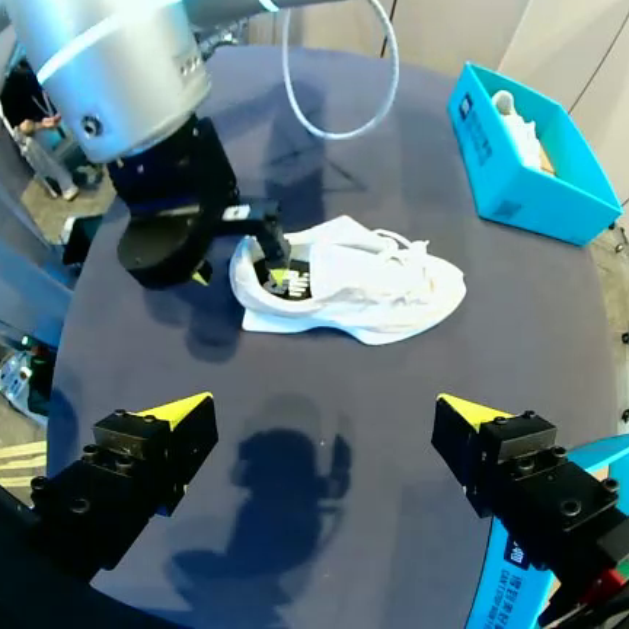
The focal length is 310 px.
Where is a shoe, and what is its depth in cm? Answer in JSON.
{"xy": [366, 283], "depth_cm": 30.0}
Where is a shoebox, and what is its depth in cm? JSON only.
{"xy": [570, 206], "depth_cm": 40.1}
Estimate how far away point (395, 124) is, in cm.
56.2
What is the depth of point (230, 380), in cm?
34.2
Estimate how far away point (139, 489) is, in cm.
5.2
